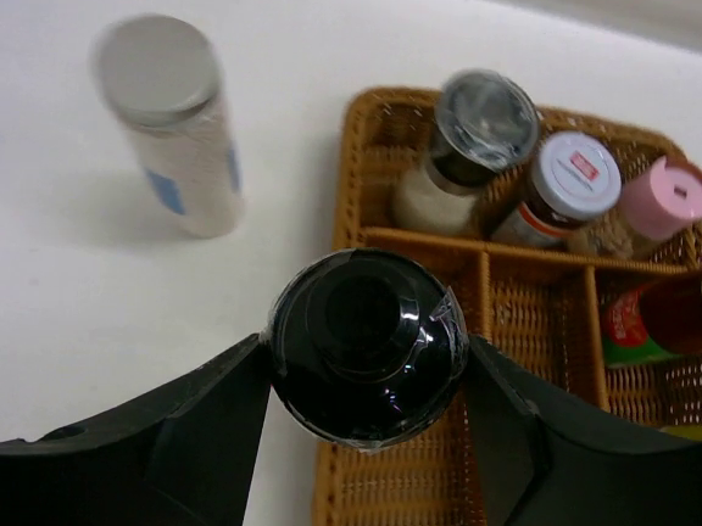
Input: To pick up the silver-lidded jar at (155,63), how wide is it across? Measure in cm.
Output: 5.3
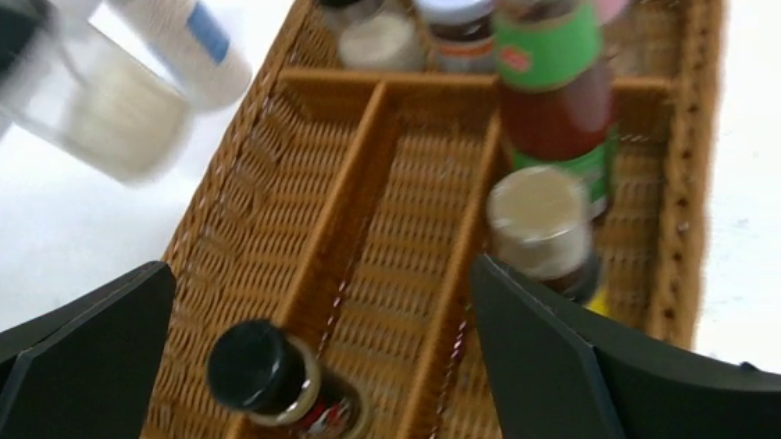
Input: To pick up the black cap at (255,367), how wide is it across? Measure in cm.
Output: 4.2
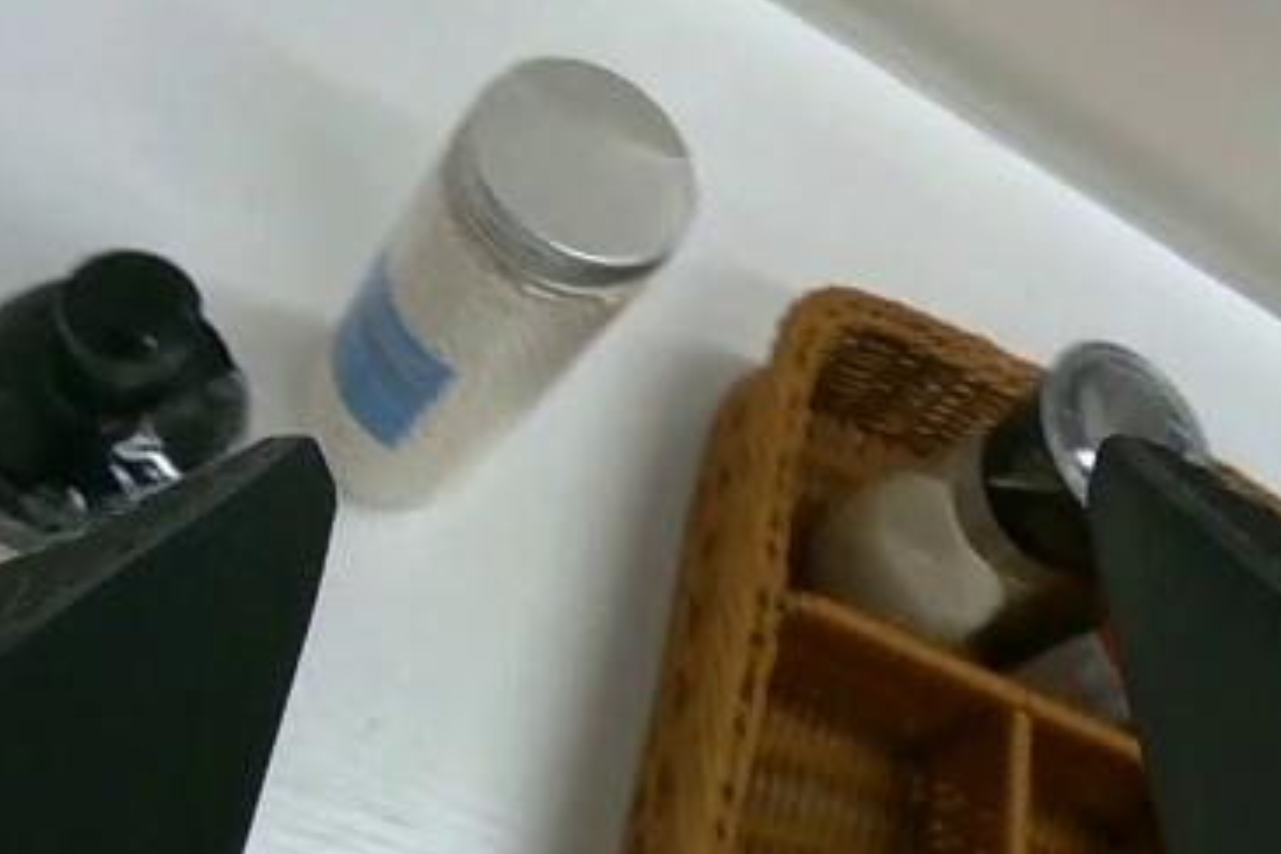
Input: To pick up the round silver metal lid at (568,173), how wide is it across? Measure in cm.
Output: 5.6
